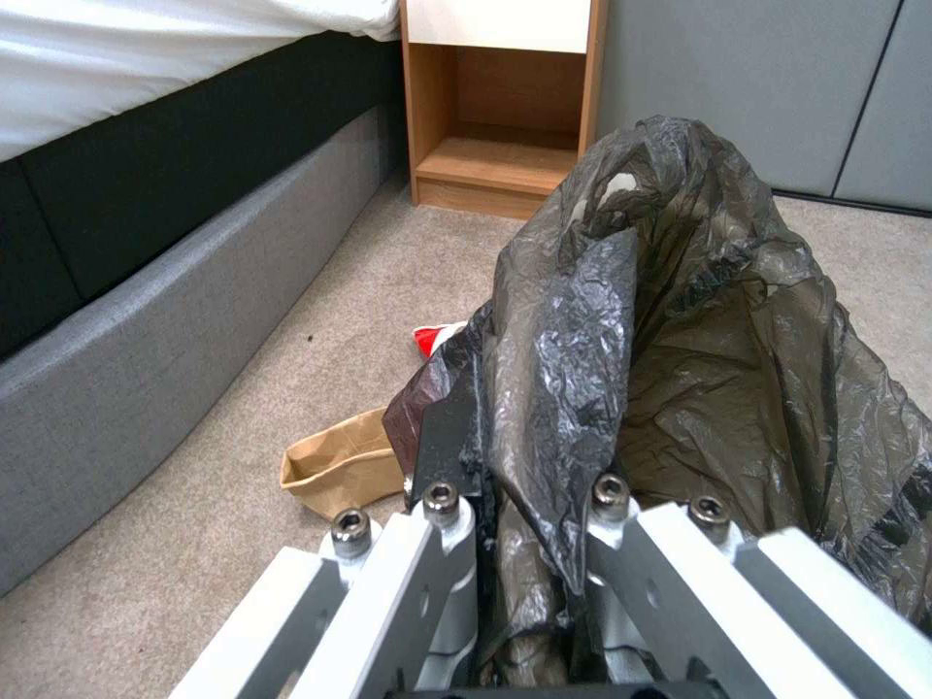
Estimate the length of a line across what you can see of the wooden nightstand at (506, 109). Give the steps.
Physical size: about 41.5 cm
Edges: (407, 109), (596, 109)
Size in the image = 596 - 407 = 189 px
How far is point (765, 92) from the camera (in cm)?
103.7
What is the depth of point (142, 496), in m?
0.614
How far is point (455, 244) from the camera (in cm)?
101.9
